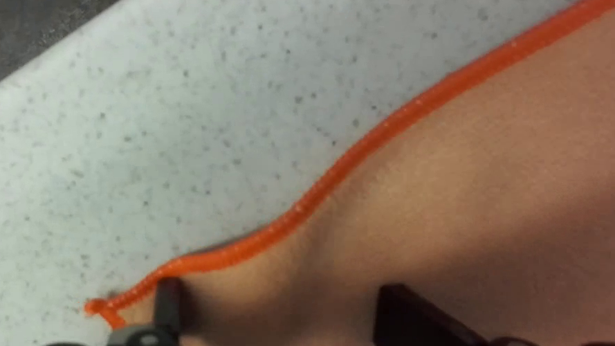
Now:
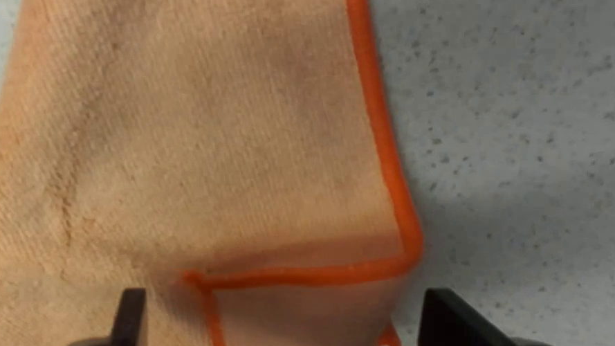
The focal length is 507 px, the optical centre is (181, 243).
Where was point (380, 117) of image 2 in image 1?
out of view
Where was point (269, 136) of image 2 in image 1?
out of view
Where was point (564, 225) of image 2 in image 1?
out of view
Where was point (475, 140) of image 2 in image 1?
out of view
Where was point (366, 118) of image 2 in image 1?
out of view
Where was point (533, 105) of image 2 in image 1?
out of view
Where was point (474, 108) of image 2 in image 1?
out of view
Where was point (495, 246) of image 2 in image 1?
out of view
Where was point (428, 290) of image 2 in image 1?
on the gripper
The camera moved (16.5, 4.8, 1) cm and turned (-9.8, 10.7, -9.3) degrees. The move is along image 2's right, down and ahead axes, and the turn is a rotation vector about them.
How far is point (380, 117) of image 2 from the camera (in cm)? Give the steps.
Match in image 1: out of view, so can't triangulate
Depth ≈ 17.0 cm
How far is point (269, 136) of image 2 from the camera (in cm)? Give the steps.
Match in image 1: out of view, so can't triangulate
Depth ≈ 17.0 cm
